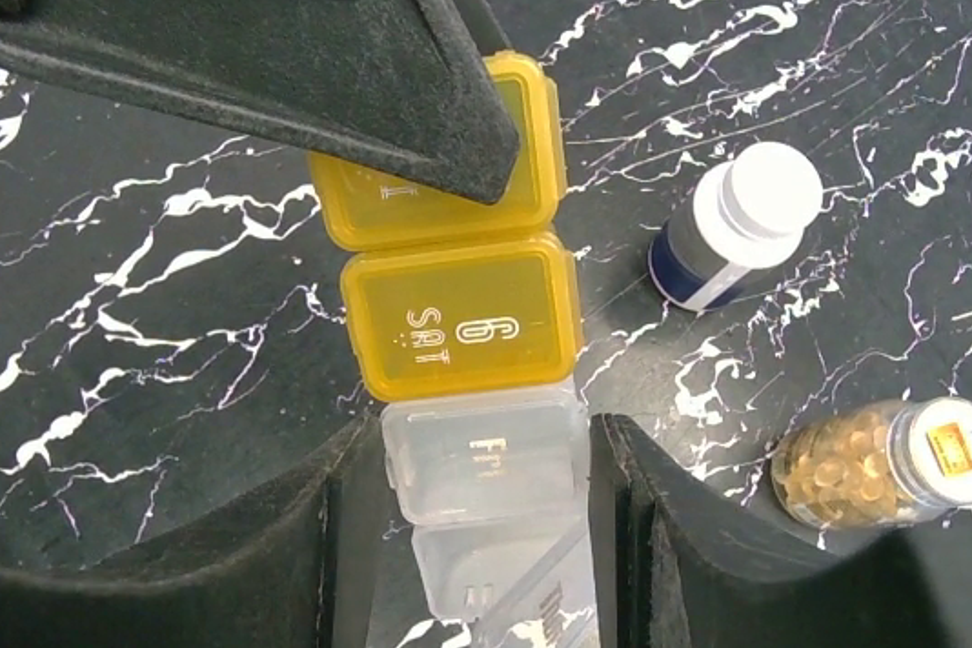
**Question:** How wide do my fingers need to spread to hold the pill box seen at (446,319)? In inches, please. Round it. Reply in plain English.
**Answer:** A grasp on the pill box seen at (446,319) requires a jaw opening of about 1 in.

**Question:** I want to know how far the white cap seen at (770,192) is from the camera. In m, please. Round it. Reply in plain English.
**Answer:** The white cap seen at (770,192) is at a depth of 0.28 m.

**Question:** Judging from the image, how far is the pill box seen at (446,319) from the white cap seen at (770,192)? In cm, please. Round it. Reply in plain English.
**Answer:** The distance of the pill box seen at (446,319) from the white cap seen at (770,192) is about 20 cm.

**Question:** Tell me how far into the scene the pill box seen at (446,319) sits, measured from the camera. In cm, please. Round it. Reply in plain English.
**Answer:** The distance from the camera to the pill box seen at (446,319) is 13 cm.

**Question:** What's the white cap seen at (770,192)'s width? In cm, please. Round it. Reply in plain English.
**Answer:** The span of the white cap seen at (770,192) from edge to edge is 4 cm.

